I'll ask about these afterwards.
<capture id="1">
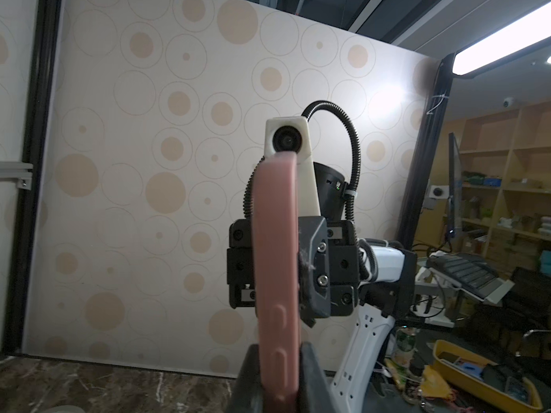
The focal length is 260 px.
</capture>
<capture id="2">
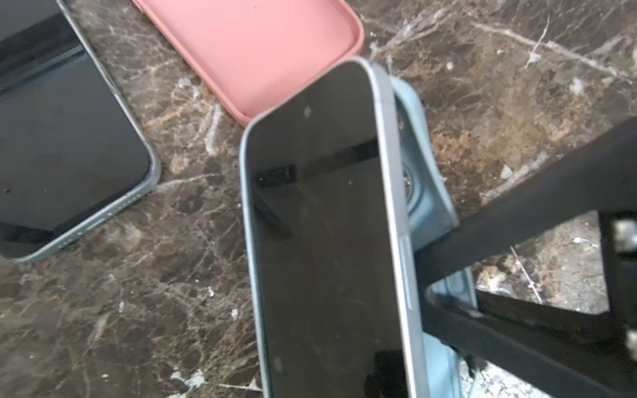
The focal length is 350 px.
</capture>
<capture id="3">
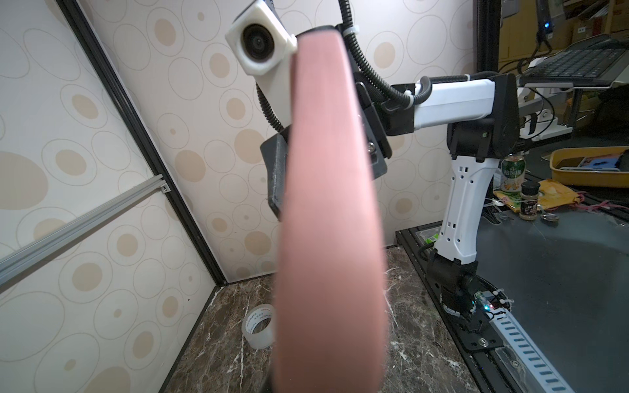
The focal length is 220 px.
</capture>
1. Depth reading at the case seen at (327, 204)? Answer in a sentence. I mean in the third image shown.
The depth of the case seen at (327, 204) is 5.4 cm.
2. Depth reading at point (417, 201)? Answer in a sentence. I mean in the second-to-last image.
Seen from the camera, point (417, 201) lies at a depth of 9.8 cm.
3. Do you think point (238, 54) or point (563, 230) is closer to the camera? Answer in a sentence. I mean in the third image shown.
Between point (238, 54) and point (563, 230), the one that comes first in depth is point (238, 54).
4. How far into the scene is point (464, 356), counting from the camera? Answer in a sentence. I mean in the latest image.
The camera is separated from point (464, 356) by 43.2 cm.
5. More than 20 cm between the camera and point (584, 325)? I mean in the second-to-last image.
no
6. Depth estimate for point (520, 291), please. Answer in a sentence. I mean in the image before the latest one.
The distance from the camera to point (520, 291) comes out to 15.0 cm.
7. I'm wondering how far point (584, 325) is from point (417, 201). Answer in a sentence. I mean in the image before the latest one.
The distance of point (417, 201) from point (584, 325) is about 5.5 cm.
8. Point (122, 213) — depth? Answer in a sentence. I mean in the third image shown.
The depth of point (122, 213) is 60.7 cm.
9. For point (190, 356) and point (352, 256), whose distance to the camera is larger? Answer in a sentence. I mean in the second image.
Between point (190, 356) and point (352, 256), the one lying at greater depth is point (190, 356).
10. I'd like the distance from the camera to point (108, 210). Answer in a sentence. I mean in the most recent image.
Looking through the camera, point (108, 210) is about 54.8 cm away.
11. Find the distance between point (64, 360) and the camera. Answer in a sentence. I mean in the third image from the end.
From the look of it, point (64, 360) is 66.8 cm from the camera.
